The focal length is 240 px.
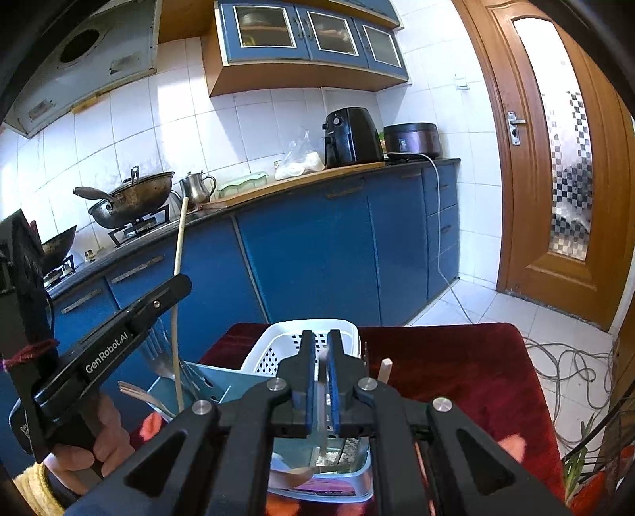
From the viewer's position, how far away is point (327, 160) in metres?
1.070

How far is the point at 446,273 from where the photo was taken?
1385 mm

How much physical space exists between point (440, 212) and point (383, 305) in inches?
24.74

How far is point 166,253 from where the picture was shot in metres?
0.524

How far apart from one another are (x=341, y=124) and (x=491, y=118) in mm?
847

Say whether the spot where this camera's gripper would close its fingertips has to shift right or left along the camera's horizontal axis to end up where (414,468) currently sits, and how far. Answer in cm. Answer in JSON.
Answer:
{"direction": "right", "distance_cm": 2.3}

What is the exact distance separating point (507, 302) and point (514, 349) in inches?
47.27

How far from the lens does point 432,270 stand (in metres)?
1.268

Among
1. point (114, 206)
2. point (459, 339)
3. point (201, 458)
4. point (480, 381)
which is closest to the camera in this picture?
point (201, 458)

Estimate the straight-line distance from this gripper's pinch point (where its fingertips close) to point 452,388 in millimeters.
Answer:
246

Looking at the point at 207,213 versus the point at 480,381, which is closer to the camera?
the point at 480,381

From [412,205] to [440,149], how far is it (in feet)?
1.556

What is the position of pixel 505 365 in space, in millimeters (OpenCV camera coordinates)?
(269, 130, 256)

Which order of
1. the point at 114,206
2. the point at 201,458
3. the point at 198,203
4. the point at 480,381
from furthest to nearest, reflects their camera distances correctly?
the point at 198,203 → the point at 114,206 → the point at 480,381 → the point at 201,458

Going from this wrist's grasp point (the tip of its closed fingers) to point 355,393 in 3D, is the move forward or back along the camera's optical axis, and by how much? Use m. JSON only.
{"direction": "back", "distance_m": 0.052}

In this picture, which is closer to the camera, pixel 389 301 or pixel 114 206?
pixel 114 206

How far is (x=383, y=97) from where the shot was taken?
4.287 feet

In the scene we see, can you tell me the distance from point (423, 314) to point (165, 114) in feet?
5.489

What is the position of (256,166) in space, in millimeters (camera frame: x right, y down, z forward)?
(-300, -524, 1067)

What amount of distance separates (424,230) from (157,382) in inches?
48.31

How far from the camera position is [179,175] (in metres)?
0.876

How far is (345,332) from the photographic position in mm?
305

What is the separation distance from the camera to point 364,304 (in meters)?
1.015

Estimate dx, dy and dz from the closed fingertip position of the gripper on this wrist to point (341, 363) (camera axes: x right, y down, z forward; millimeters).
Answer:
(8, 0, -35)

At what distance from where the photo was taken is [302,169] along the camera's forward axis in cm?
93.6

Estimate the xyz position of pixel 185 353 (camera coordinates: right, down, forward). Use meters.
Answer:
(-0.387, 0.228, 0.607)

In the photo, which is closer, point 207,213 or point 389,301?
point 207,213
